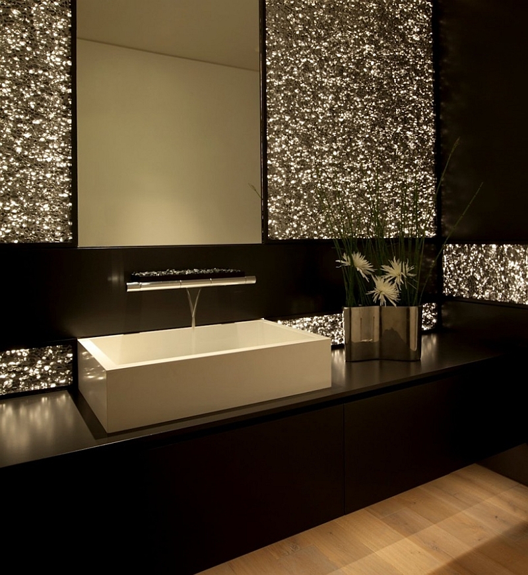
Operator: Is the distance from the camera to the flower arrangement greater than the distance to the white sink rim?
Robot: yep
Operator: Depth of the silver metallic vase @ (383, 333) from the viewer?
Robot: about 2.04 metres
Operator: Which of point (386, 83) and point (33, 186) is at the greater distance from the camera?
Robot: point (386, 83)
Operator: How far away from the viewer does point (170, 15) sit?
Robot: about 1.94 metres
Operator: If I'm looking through this camera, how far away is point (44, 197)?
Robot: about 1.82 metres
